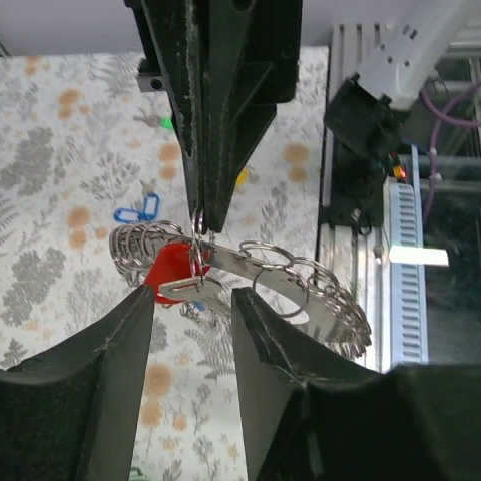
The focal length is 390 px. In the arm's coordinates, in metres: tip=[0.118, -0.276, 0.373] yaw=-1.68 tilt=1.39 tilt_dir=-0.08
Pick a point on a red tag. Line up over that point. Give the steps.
Red tag: pixel (171, 266)
Spot straight below the gripper: (243, 407)
Offset right in the picture ≈ -0.008 m
Offset up in the picture ≈ 0.014 m
Picture right, in the arm's axes = (cos(yaw), sin(yaw)) = (cos(-1.68), sin(-1.68)) = (-0.109, -0.994)
Picture up, in the arm's axes = (-sin(yaw), cos(yaw)) = (0.994, -0.109)
Move = offset right × picture right + offset up × picture up = -0.008 × (-0.109, -0.994) + 0.014 × (0.994, -0.109) = (0.015, 0.006) m
Goal = tip + move = (0.118, -0.276) + (0.015, 0.006) = (0.133, -0.270) m
Distance to move = √(0.015² + 0.006²) = 0.016 m
Lined up already (within 0.02 m)? 0.016 < 0.02, so yes
